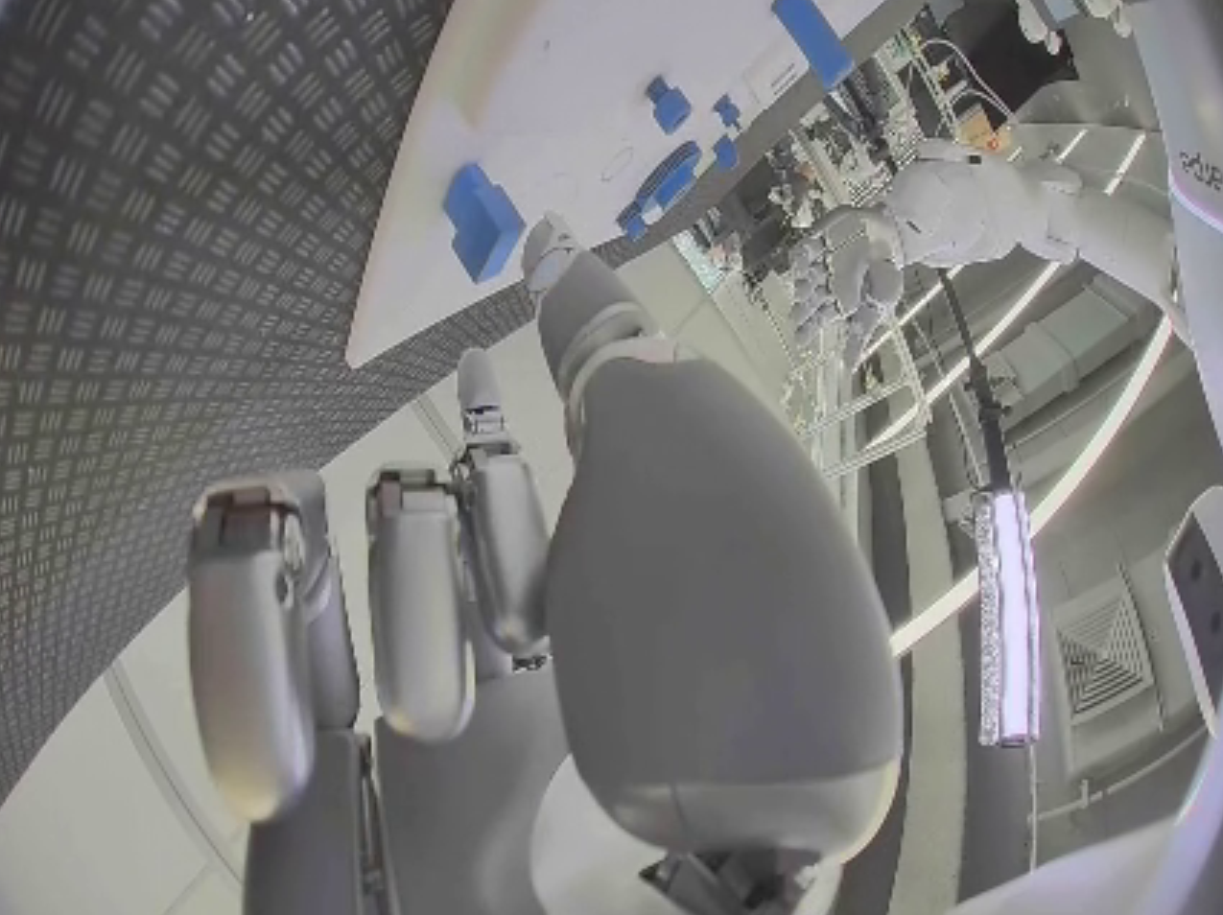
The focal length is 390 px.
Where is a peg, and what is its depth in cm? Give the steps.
Location: (479, 211)
Endpoints: (452, 237), (511, 201)
Span in pixels = √((511 − 452)² + (237 − 201)²) = 69 px
Actual span ≈ 2.2 cm
Depth = focal length × actual span ÷ span in pixels = 390 × 2.2 ÷ 69 = 12.4 cm
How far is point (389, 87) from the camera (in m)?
0.075
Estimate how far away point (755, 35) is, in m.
0.159
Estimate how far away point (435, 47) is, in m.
0.074
